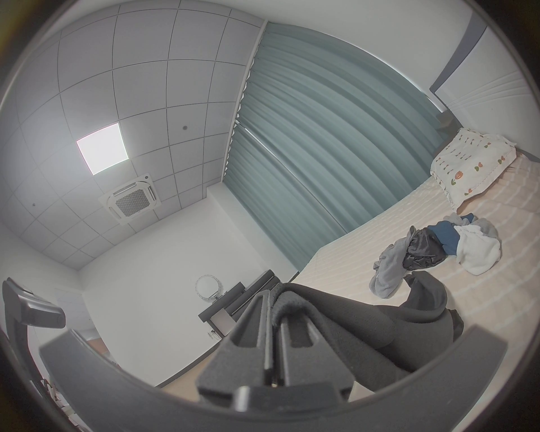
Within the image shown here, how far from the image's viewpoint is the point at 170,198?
104.90 inches

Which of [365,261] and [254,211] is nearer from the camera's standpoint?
[365,261]

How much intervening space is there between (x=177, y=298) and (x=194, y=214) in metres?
1.92

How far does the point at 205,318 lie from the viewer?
2061 mm

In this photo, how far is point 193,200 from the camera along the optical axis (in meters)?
3.34

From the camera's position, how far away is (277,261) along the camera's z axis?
306.7 centimetres

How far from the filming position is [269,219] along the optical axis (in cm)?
297.7

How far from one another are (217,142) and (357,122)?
7.574ft

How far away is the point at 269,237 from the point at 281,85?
2.79 m

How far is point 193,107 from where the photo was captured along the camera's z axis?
1.58m

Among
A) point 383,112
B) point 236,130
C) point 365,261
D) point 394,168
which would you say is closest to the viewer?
point 365,261

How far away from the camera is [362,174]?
1387 millimetres

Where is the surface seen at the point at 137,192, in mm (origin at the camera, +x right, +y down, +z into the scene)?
(-2212, -398, 1890)

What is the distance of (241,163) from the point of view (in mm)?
2748

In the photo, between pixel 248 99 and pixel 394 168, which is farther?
pixel 248 99

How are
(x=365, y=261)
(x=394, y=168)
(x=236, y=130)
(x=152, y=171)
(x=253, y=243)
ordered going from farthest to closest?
1. (x=253, y=243)
2. (x=236, y=130)
3. (x=152, y=171)
4. (x=394, y=168)
5. (x=365, y=261)

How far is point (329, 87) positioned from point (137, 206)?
11.073 feet

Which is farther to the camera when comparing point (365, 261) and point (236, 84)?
point (236, 84)

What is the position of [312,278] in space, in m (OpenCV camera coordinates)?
(0.371, 0.541, 1.175)

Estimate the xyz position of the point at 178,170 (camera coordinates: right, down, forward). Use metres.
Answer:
(-1.648, -0.825, 2.299)

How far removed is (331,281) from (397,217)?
65.2 centimetres

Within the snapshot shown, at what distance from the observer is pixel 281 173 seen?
219.4cm

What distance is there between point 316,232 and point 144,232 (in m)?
3.62
